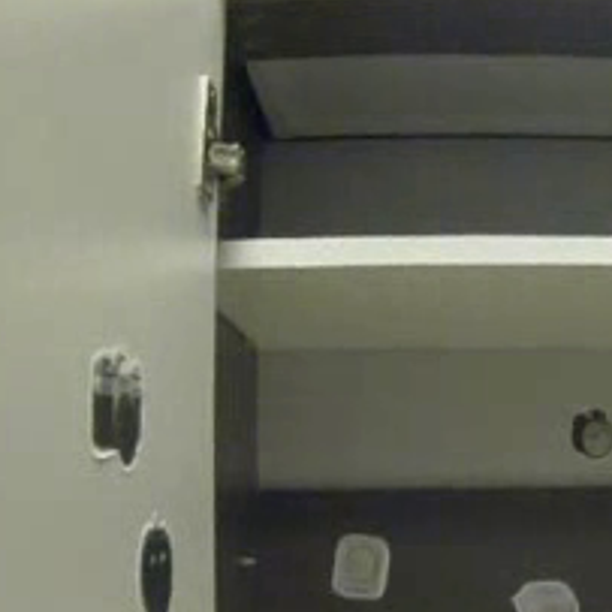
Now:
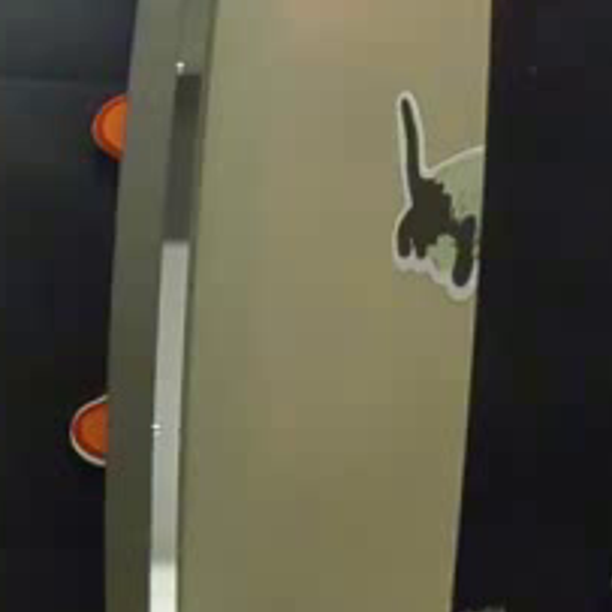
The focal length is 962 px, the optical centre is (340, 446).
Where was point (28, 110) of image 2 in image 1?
hidden
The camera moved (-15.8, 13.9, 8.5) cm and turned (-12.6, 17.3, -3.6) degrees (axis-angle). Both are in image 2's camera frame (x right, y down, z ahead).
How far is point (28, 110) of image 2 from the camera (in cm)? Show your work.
In image 1: hidden, so can't triangulate
Depth ≈ 64.7 cm
